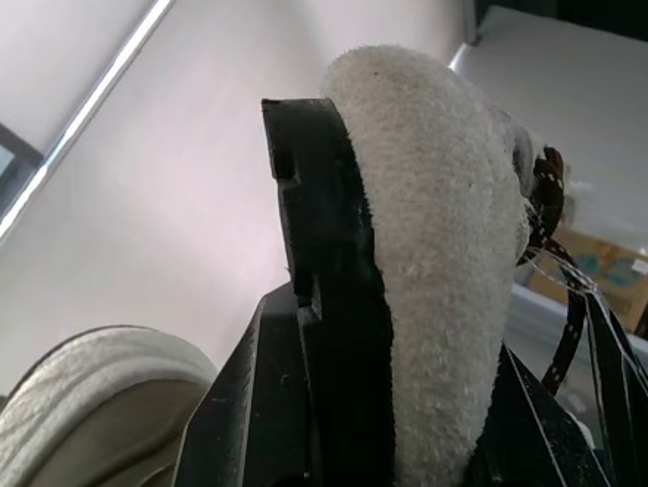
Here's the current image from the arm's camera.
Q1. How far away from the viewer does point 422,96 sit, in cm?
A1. 7 cm

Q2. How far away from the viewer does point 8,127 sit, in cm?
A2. 114 cm

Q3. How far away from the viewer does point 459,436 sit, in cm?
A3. 6 cm

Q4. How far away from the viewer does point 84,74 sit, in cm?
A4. 124 cm

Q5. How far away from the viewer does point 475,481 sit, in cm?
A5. 6 cm

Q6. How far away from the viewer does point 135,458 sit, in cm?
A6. 18 cm

